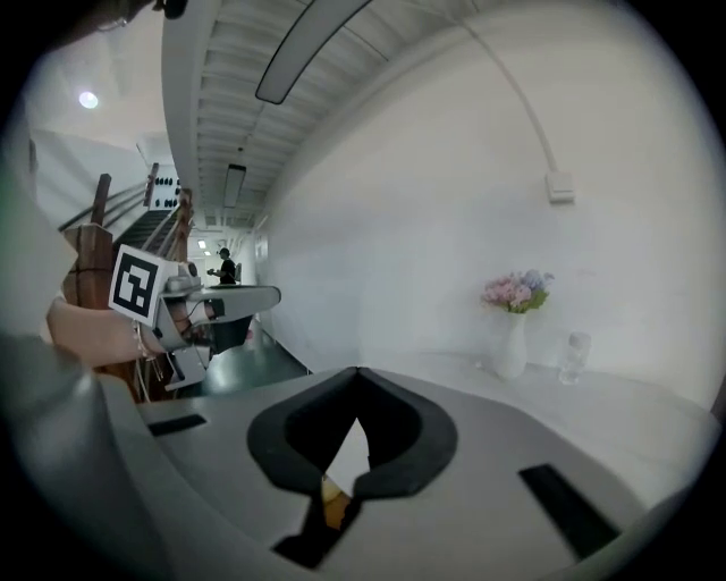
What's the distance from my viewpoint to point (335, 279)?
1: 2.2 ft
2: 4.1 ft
2
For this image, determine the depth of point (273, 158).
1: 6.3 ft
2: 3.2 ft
1
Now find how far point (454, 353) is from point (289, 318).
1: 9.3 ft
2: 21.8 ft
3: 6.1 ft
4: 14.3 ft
3
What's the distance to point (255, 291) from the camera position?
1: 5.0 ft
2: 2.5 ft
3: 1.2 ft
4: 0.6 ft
4
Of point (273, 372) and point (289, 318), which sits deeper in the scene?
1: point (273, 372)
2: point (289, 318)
2
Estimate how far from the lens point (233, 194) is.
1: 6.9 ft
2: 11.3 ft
1
